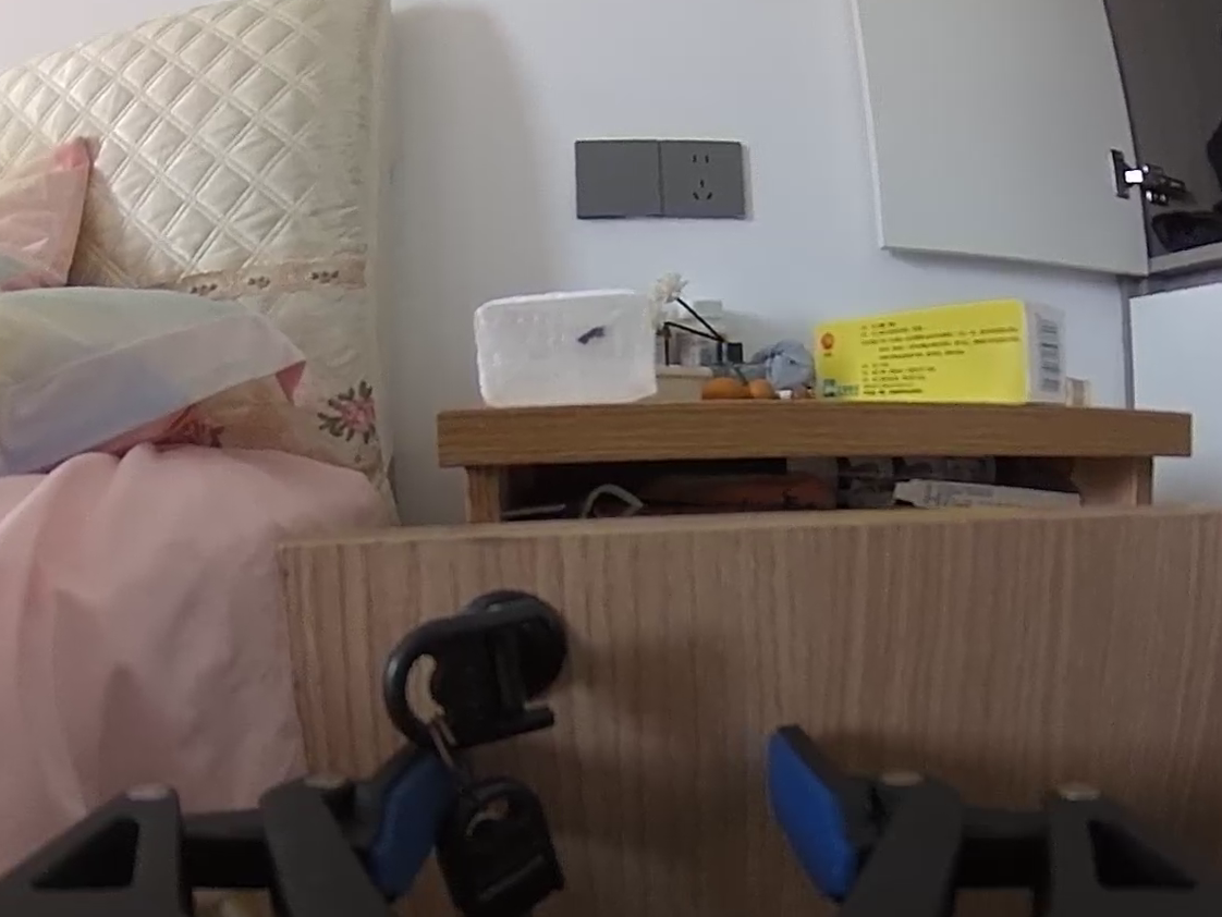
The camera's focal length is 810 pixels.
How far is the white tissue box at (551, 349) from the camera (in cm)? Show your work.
Actual size ≈ 8.7 cm
Edges: (478, 353), (653, 344)
Size in the image = √((653 − 478)² + (353 − 344)²) = 175 px
Distance = focal length × actual size ÷ size in the image = 810 × 8.7 ÷ 175 = 40.3 cm
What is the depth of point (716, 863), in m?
0.164
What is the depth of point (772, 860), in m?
0.164
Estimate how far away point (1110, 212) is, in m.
0.751
